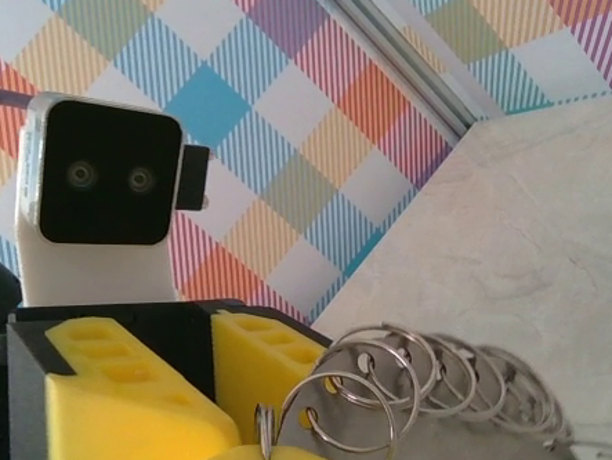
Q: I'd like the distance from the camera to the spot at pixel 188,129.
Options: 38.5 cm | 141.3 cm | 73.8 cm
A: 73.8 cm
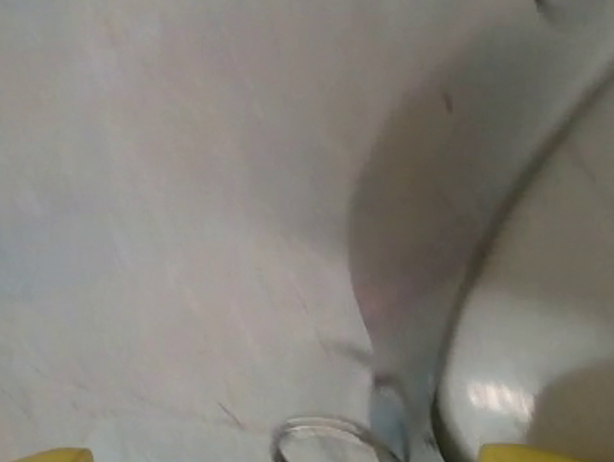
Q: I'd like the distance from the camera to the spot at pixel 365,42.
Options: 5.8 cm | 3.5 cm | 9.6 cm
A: 9.6 cm
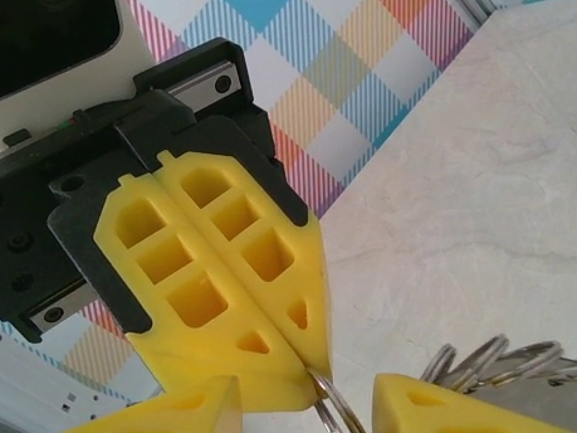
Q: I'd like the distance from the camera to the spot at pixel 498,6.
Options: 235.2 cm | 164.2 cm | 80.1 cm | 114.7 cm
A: 80.1 cm
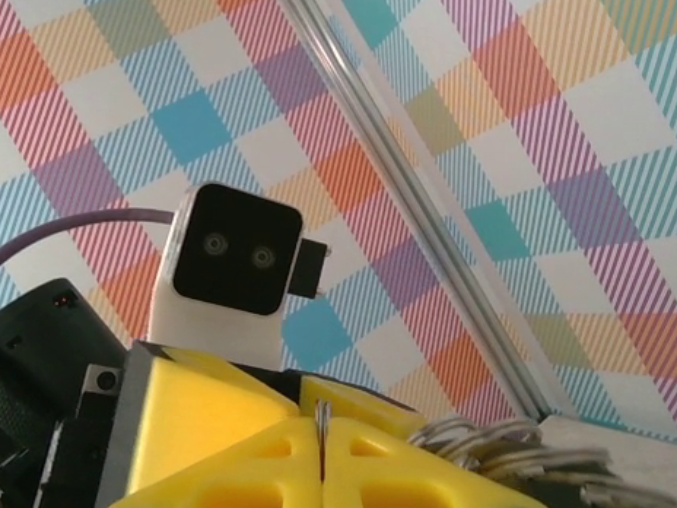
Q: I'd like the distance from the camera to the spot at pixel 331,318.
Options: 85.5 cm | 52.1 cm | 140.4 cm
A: 85.5 cm
